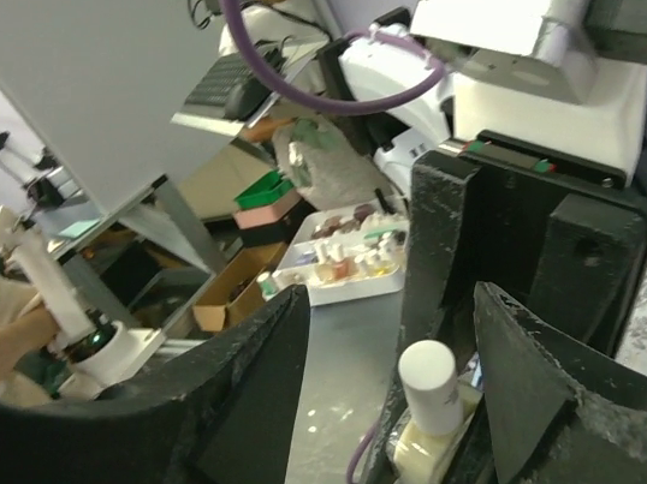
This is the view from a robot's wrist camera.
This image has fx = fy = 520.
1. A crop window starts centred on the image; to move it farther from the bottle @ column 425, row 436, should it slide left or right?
Left
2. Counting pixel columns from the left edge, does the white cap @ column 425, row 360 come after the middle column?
Yes
